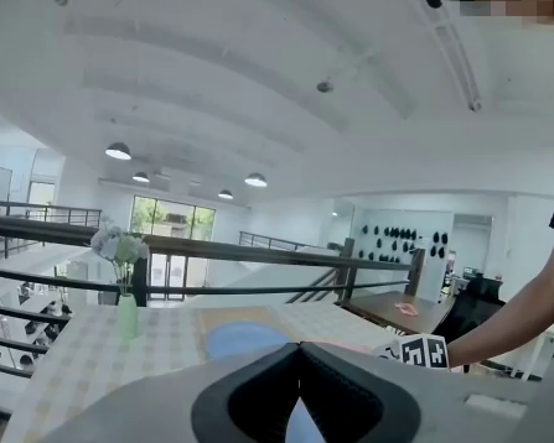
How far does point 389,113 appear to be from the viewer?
262.8 centimetres

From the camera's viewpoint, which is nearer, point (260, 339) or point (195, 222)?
point (260, 339)

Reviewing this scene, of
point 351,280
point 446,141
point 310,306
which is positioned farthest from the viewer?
point 446,141

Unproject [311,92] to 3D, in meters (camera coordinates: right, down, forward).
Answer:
(0.509, -2.123, 2.774)

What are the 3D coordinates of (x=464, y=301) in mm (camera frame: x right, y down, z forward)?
(1449, 580, 955)

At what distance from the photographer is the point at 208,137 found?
163.21 inches

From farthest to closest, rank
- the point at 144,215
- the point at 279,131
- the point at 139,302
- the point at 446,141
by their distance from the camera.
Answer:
1. the point at 144,215
2. the point at 279,131
3. the point at 446,141
4. the point at 139,302

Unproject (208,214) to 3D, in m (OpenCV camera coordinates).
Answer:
(-1.931, -0.216, 5.280)

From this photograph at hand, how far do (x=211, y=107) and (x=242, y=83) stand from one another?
33.61 inches

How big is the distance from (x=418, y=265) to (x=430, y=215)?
2042mm

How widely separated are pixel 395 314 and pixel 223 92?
3.909 metres

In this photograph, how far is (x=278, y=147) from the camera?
4.355 metres

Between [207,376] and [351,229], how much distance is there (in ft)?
16.520

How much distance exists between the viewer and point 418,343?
8.83 inches

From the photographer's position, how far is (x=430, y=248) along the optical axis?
3.157 metres

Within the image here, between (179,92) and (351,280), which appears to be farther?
(179,92)

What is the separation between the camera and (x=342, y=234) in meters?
4.674

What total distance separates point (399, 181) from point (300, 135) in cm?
219.6

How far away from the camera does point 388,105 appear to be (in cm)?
250.4

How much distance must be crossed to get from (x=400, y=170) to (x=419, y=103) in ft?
3.704

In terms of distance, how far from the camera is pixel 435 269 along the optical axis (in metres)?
2.975

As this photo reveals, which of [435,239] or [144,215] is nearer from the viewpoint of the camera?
[435,239]

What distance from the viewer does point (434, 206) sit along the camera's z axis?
3190mm
